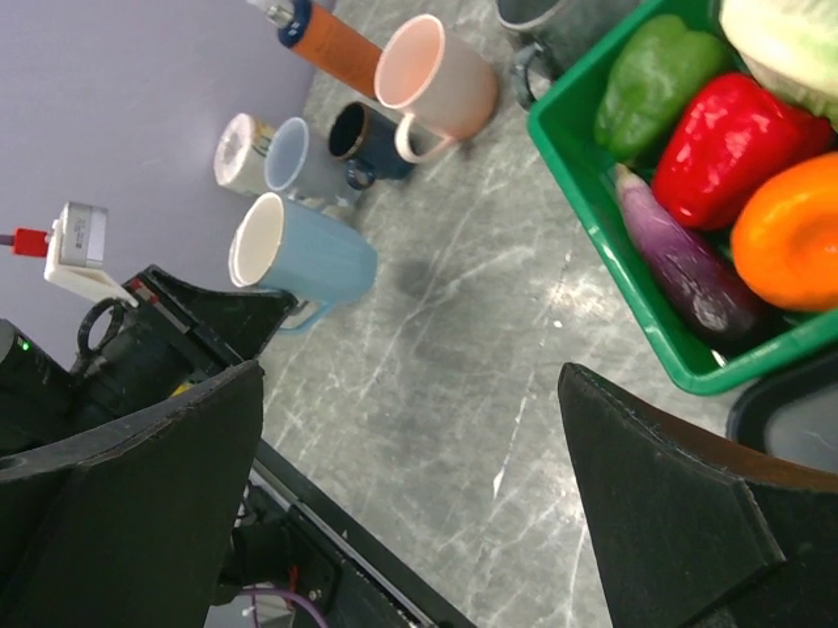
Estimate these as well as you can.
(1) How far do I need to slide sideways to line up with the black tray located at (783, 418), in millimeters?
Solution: Right by 214 mm
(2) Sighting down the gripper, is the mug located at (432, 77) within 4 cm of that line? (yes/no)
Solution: No
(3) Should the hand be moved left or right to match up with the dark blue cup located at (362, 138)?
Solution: Left
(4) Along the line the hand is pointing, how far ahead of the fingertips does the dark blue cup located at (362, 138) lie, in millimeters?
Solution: ~378 mm
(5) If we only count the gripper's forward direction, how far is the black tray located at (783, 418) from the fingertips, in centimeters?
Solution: ~6.4 cm
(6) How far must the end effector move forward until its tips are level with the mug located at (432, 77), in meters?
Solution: ~0.356 m
